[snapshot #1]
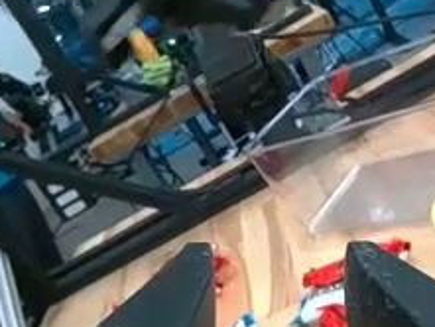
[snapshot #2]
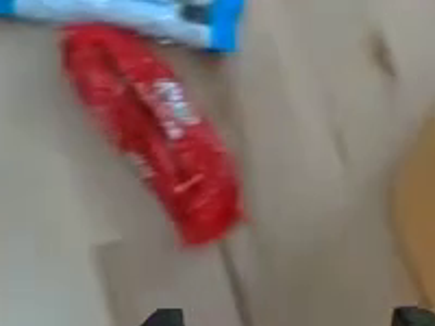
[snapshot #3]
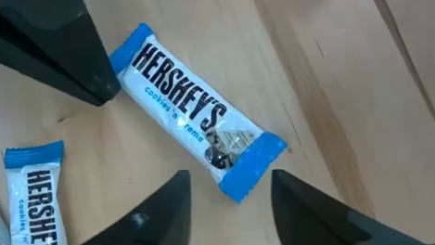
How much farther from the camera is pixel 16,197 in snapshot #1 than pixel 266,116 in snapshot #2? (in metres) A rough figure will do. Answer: 0.57 m.
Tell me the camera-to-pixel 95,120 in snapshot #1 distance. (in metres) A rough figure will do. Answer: 2.02 m.
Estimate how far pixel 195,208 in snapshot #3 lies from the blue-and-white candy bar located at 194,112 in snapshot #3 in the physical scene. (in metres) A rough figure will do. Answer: 0.04 m.
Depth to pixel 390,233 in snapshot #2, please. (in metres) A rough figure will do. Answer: 0.26 m.
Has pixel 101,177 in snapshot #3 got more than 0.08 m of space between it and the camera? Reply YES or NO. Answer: YES.
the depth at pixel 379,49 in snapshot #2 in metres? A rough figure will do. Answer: 0.28 m.
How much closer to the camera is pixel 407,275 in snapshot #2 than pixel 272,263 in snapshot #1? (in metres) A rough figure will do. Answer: 0.32 m.
